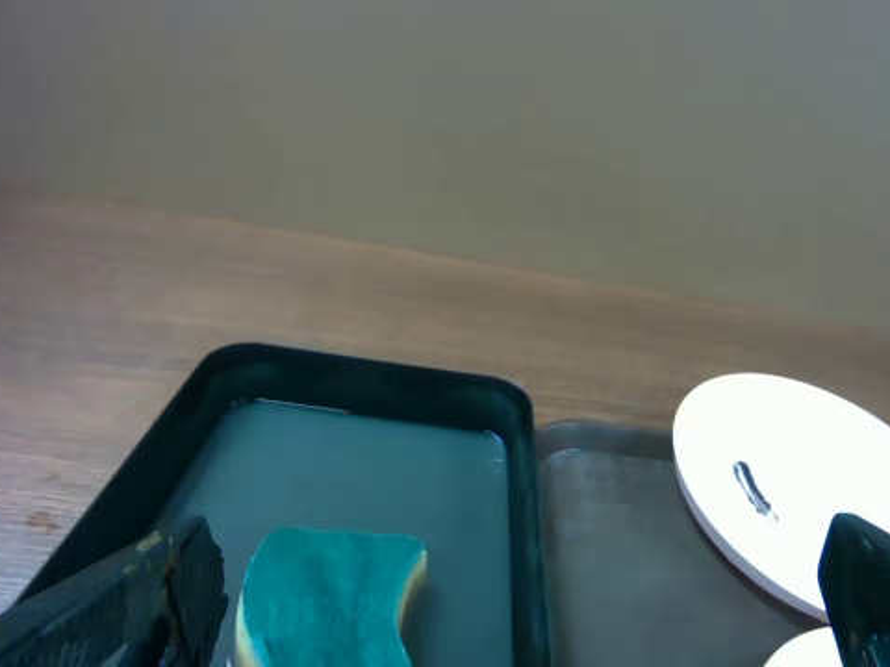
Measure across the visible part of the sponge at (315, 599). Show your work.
Physical span ≈ 6.3 cm
Opposite edges: (240, 596), (407, 603)
Span in pixels = √((407 - 240)² + (603 - 596)²) = 167 px
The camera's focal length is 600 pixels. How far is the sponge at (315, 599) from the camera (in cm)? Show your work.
Depth = focal length × physical span / span in pixels = 600 × 6.3 / 167 = 22.6 cm
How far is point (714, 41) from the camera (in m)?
0.528
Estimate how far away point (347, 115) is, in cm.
55.5
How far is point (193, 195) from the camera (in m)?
0.589
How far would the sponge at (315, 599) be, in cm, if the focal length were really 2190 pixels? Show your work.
Depth = focal length × physical span / span in pixels = 2190 × 6.3 / 167 = 82.6 cm
